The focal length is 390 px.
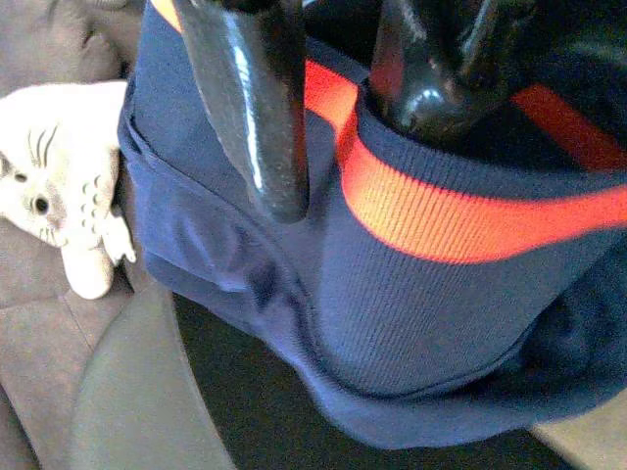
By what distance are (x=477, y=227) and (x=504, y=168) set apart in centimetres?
1.1

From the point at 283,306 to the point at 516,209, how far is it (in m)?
0.08

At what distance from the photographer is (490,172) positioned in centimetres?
6.0

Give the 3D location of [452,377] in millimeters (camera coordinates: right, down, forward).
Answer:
(38, 37, 107)

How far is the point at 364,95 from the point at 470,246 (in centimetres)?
3.3

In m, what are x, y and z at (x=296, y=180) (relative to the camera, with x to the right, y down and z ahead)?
(-0.003, -0.011, 0.073)

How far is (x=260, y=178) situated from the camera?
0.235ft

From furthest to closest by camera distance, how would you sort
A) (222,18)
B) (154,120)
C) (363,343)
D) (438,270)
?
(154,120) → (363,343) → (438,270) → (222,18)

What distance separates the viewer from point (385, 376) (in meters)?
0.10

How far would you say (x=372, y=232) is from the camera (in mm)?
75

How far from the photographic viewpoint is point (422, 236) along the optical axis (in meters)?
0.07

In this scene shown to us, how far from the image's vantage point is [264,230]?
12.6 centimetres

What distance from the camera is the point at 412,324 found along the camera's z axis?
0.293 feet

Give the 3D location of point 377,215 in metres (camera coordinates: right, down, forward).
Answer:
(0.012, -0.005, 0.072)

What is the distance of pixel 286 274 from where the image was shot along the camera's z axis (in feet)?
0.42

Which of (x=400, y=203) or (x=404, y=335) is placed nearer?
(x=400, y=203)

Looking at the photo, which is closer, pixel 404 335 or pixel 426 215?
pixel 426 215

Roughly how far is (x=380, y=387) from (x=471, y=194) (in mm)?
64

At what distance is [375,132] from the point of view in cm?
6.3

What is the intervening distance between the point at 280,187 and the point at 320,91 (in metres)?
0.03

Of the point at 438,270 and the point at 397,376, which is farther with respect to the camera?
the point at 397,376

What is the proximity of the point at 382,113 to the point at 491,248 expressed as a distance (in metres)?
0.03

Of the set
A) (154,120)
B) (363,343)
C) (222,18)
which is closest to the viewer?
(222,18)
